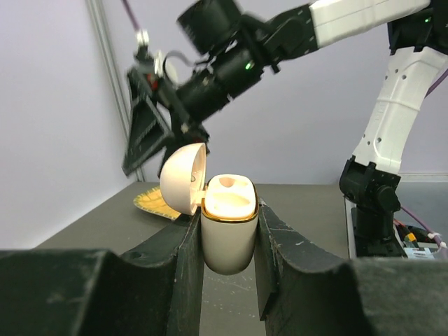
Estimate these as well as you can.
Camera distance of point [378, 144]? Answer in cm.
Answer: Close to 44 cm.
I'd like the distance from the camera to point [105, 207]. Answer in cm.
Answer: The camera is 83 cm from point [105, 207].
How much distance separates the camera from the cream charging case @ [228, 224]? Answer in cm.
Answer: Roughly 10 cm.
